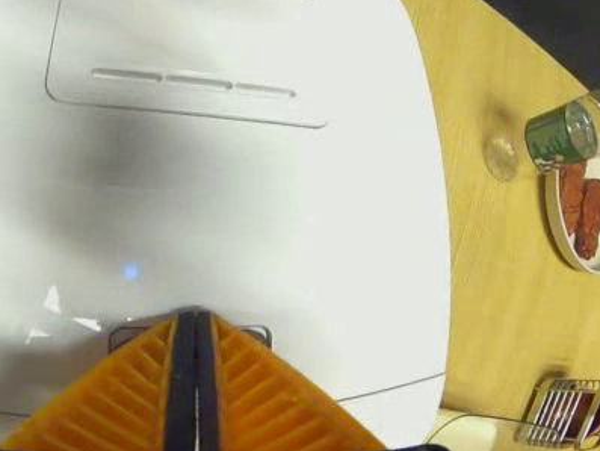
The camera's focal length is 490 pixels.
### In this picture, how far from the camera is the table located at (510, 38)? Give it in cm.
54.3

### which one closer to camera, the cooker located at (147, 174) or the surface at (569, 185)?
cooker located at (147, 174)

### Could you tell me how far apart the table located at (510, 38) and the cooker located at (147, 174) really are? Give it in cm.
56.8

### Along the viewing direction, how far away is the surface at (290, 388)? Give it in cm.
11.4

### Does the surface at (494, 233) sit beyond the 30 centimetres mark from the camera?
Yes

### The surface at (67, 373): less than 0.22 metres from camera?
Yes

